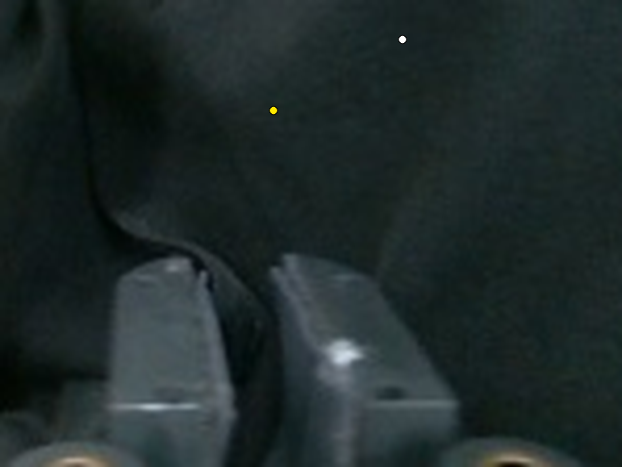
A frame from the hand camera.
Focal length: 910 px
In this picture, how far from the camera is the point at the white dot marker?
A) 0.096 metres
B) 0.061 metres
A) 0.096 metres
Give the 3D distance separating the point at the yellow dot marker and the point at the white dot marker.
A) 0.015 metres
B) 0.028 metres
A) 0.015 metres
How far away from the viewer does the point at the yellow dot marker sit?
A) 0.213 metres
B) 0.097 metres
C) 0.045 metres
B) 0.097 metres
